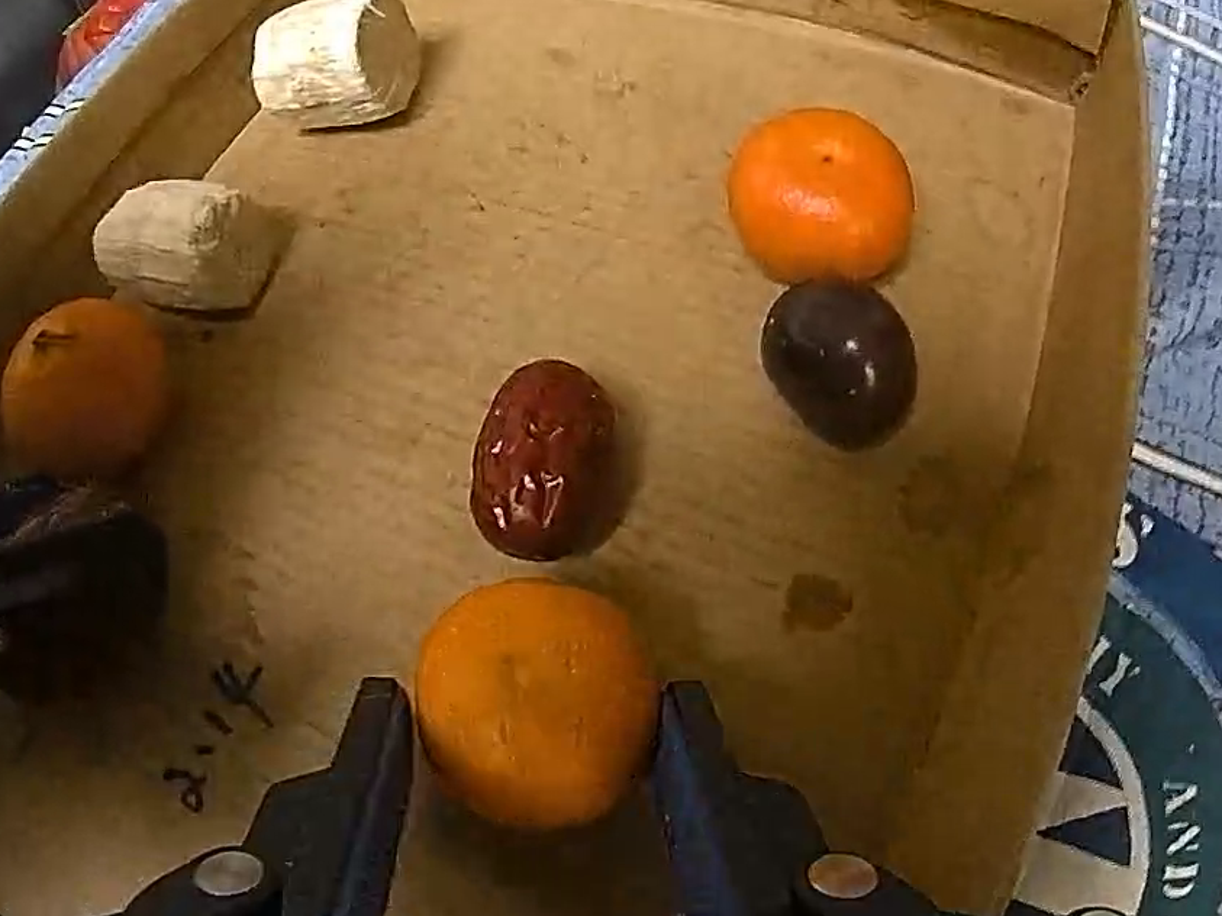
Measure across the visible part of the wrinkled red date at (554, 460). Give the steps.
True size ≈ 2.1 cm
Edges: (473, 460), (613, 460)
Apparent size = 613 - 473 = 140 px
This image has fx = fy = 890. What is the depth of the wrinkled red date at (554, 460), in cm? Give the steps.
Depth = focal length * true size / apparent size = 890 * 2.1 / 140 = 13.3 cm
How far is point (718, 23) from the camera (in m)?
0.191
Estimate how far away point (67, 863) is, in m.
0.135
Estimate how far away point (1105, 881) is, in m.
0.106
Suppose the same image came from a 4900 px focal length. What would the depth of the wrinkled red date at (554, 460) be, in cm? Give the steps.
Depth = focal length * true size / apparent size = 4900 * 2.1 / 140 = 73.5 cm
